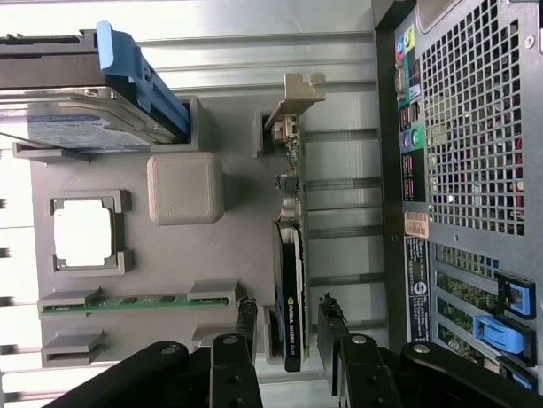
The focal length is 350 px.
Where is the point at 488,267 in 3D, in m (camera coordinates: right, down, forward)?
(0.109, 0.032, 0.172)

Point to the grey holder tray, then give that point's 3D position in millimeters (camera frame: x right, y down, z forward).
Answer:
(230, 257), at (-33, 43, 281)

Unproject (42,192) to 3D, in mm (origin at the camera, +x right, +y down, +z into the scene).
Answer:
(-180, -9, 272)

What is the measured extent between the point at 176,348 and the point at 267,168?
0.197 m

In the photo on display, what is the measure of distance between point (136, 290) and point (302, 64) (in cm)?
22.6

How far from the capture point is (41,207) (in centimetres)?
27.3

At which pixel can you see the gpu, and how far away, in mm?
(291, 284), 205 mm

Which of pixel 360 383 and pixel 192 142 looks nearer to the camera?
pixel 360 383

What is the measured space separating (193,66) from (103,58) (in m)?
0.175

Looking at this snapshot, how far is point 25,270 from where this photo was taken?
28.3cm

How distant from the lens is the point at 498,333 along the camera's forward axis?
15.6 centimetres

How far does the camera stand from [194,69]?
0.926ft

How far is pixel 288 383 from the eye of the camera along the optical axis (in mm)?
291

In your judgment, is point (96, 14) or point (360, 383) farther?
point (96, 14)

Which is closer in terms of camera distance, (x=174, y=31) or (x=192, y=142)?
(x=192, y=142)

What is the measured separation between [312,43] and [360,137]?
8.6 cm

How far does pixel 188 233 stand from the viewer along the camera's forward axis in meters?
0.278

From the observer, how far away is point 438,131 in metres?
0.213

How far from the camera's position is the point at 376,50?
0.269m
